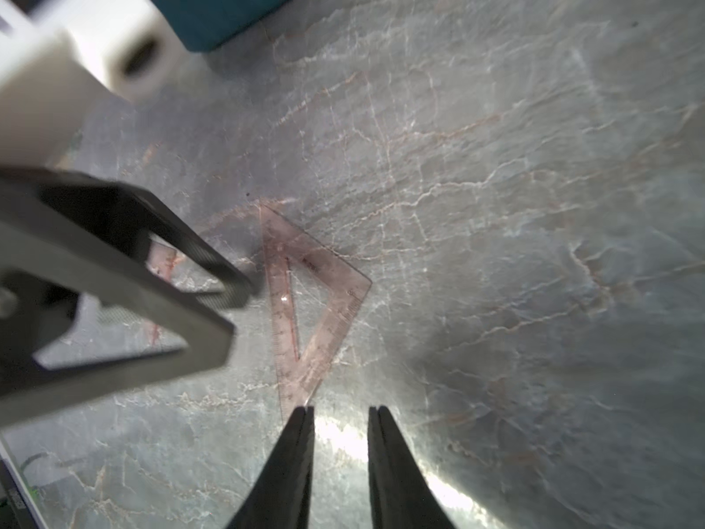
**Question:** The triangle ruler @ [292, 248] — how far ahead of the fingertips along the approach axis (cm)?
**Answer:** 8.6 cm ahead.

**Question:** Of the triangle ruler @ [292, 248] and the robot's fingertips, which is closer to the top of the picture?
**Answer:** The triangle ruler @ [292, 248] is closer to the top edge than the robot's fingertips.

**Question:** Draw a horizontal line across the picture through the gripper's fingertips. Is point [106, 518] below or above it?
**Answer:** Point [106, 518] appears below the gripper's fingertips in the picture.

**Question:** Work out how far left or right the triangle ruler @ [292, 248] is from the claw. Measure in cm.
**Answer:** Roughly 2.6 cm to the left.

